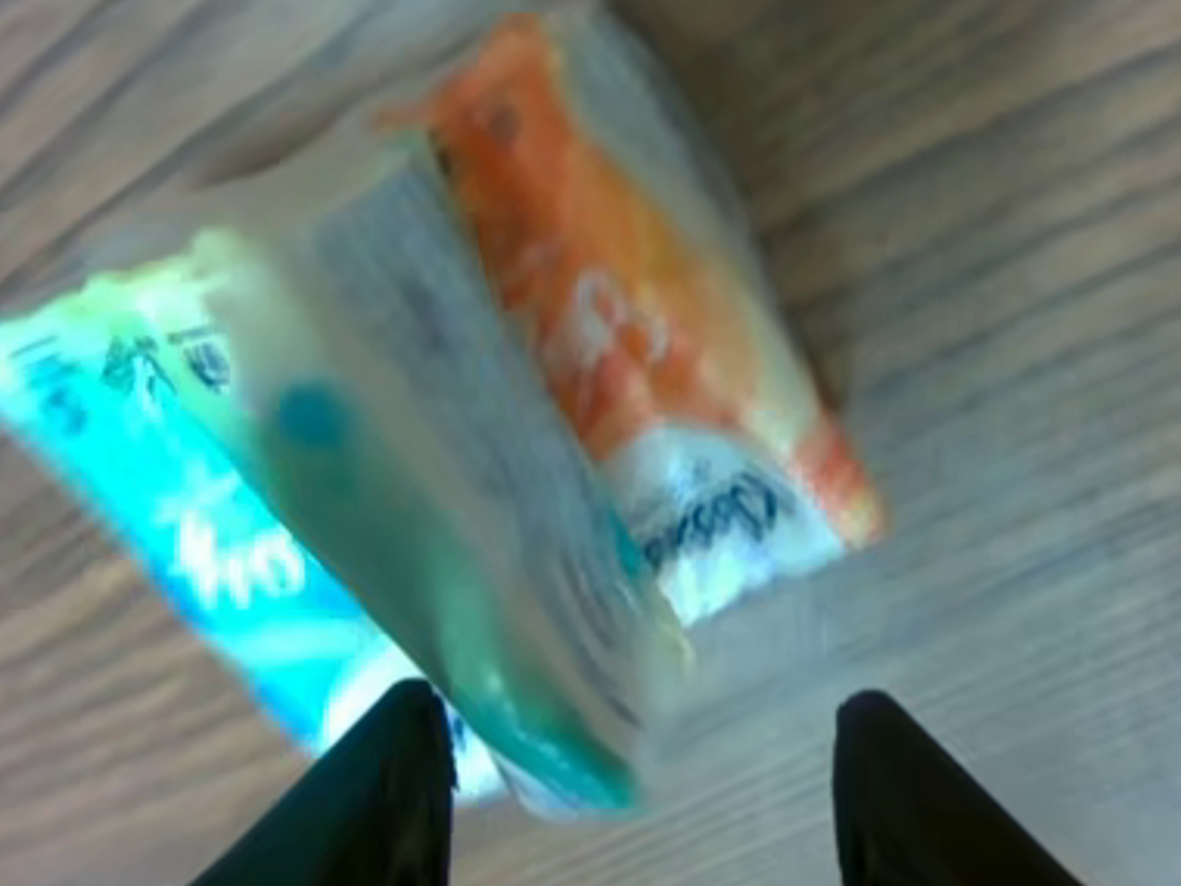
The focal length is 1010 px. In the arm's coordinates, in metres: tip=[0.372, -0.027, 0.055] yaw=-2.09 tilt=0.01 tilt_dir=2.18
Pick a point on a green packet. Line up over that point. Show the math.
Green packet: at (281, 371)
Going straight down, the gripper lands at: (670, 528)
Gap right in the image ≈ -0.036 m
Gap up in the image ≈ 0.031 m
Image right, in the arm's axes = (cos(yaw), sin(yaw)) = (cos(-2.09), sin(-2.09)) = (-0.496, -0.868)
Image up, in the arm's axes = (-sin(yaw), cos(yaw)) = (0.868, -0.496)
Move = gap right × image right + gap up × image up = -0.036 × (-0.496, -0.868) + 0.031 × (0.868, -0.496) = (0.045, 0.016) m
New position = tip + move = (0.372, -0.027) + (0.045, 0.016) = (0.417, -0.011) m
Length of the move = √(0.045² + 0.016²) = 0.048 m
Lined up to begin with (within 0.02 m)? 0.048 ≥ 0.02, so no
